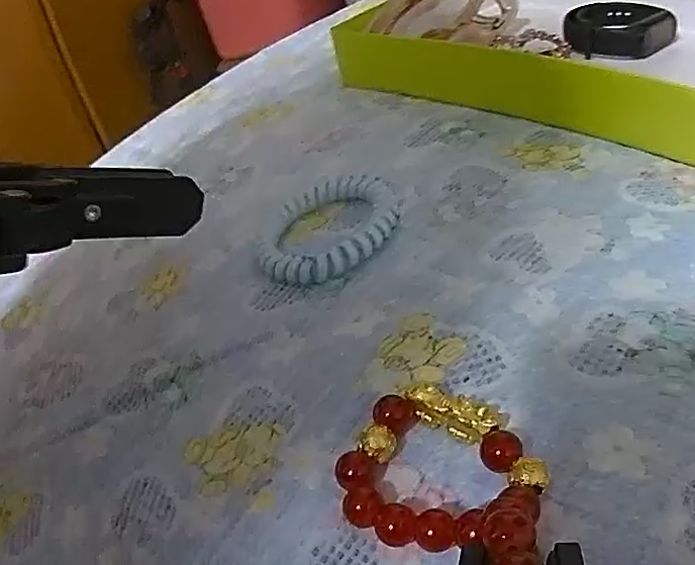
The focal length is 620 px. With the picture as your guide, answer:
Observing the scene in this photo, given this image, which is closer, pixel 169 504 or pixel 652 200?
pixel 169 504

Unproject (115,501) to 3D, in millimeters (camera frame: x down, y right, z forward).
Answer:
(58, -70, 165)

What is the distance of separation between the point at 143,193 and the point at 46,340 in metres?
0.097

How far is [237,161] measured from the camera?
29.6 cm

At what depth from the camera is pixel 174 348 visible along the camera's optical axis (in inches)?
8.10

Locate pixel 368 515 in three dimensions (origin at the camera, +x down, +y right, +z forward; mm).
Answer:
(53, 3, 135)

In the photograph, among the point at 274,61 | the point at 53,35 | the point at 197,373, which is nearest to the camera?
the point at 197,373

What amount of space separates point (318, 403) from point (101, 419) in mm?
79

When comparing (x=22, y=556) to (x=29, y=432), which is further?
(x=29, y=432)

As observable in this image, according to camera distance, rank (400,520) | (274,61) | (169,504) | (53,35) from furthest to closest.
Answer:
(53,35), (274,61), (169,504), (400,520)

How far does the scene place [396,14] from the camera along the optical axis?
302 millimetres

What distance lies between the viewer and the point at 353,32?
30.0 cm

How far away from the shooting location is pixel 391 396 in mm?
159

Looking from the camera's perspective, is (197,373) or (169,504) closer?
(169,504)

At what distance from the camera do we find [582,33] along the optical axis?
0.283 metres

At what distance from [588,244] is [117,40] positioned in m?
0.890

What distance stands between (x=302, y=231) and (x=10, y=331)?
145 mm

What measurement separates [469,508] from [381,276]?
0.087m

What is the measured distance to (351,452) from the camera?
148 mm

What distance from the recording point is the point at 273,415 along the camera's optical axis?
6.67 inches

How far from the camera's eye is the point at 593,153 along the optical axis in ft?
0.730

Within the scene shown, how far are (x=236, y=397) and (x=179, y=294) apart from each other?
0.212 feet

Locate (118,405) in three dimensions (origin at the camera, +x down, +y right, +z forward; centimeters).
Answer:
(3.6, -7.7, 19.4)
